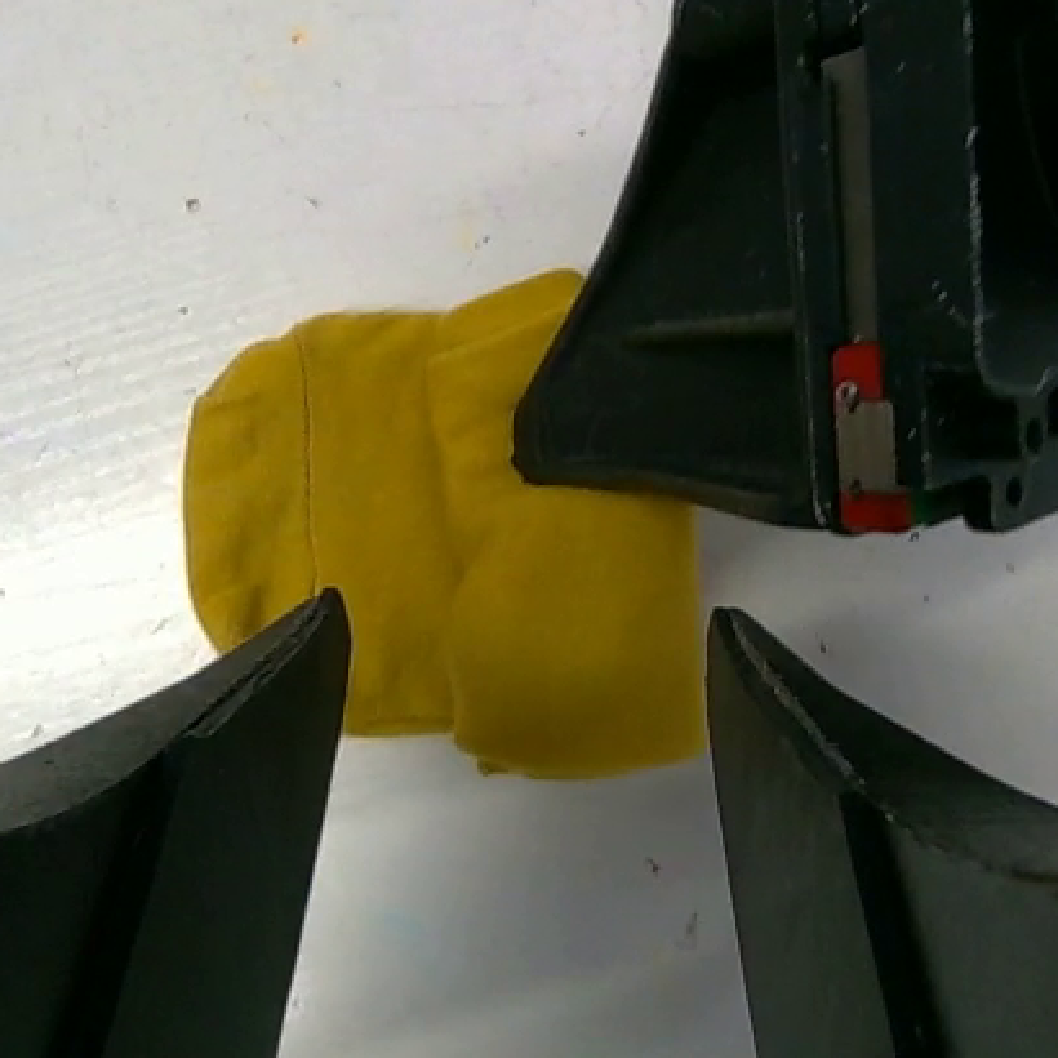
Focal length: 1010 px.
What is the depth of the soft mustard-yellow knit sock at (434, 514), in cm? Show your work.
Real size ≈ 8.9 cm
Edge pixels: (395, 314), (483, 765)
Size in the image = √((483 - 395)² + (765 - 314)²) = 460 px
Depth = focal length × real size / size in the image = 1010 × 8.9 / 460 = 19.5 cm
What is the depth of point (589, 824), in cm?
20.1
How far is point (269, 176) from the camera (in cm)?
21.3
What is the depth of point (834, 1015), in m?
0.078
